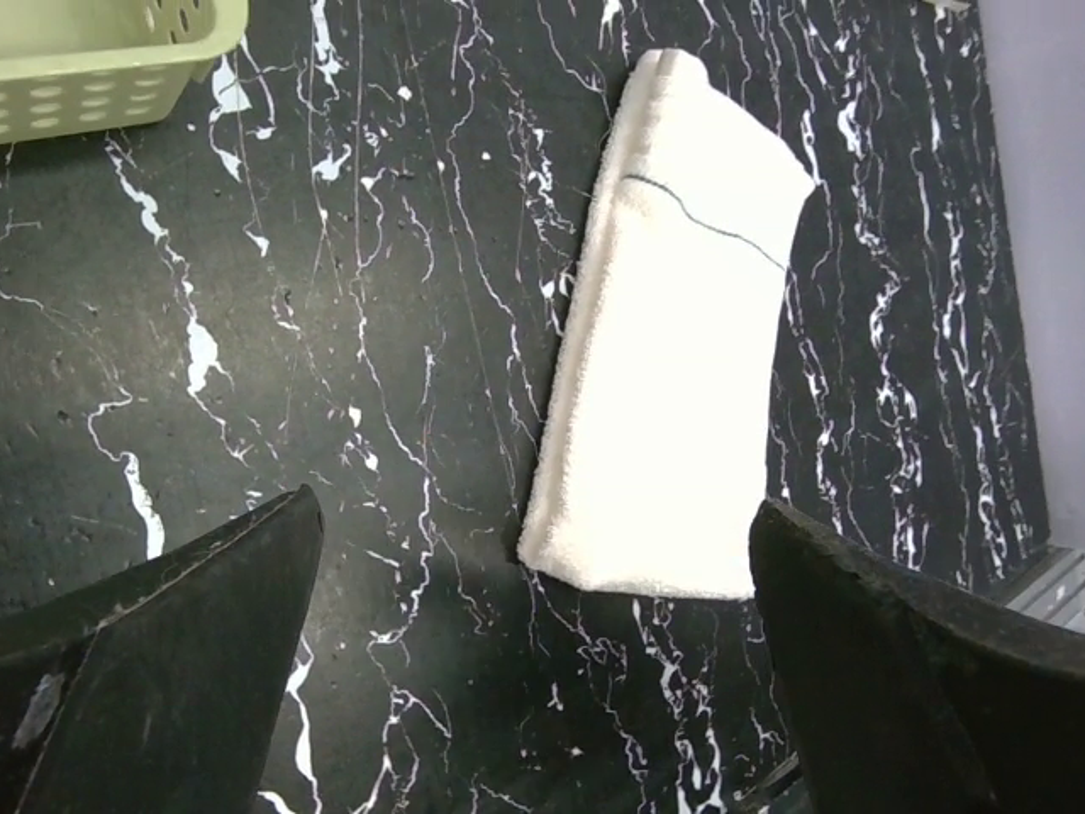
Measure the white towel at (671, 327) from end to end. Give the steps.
True span: about 28.7 cm
Edges: (632, 592), (708, 82)
Apparent span = sqrt((708 - 632)^2 + (592 - 82)^2) = 516 px
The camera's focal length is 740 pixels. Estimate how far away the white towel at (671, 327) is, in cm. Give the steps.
Distance = focal length * true span / apparent span = 740 * 28.7 / 516 = 41.2 cm
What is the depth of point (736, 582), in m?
0.431
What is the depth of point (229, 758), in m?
0.107
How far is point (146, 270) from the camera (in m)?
0.281
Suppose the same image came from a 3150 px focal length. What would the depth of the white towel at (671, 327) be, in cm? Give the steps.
Distance = focal length * true span / apparent span = 3150 * 28.7 / 516 = 175.2 cm
